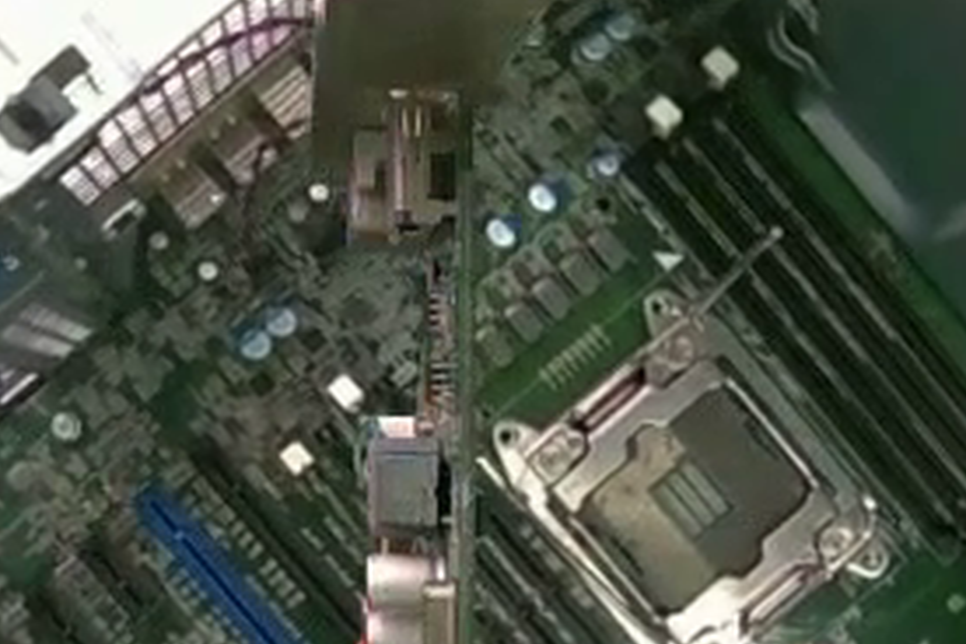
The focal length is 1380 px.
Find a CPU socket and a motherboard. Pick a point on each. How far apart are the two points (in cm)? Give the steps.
CPU socket: pixel (687, 488), depth ≈ 38.5 cm
Motherboard: pixel (817, 638), depth ≈ 38.9 cm
Gap across the image ≈ 5.7 cm
Depth gap = 38.9 − 38.5 = 0.4 cm
Total distance = √(gap across the image² + depth gap²) = √(5.7² + 0.4²) = 5.7 cm
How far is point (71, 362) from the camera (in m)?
0.385
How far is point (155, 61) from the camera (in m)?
0.235
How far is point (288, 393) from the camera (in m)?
0.385
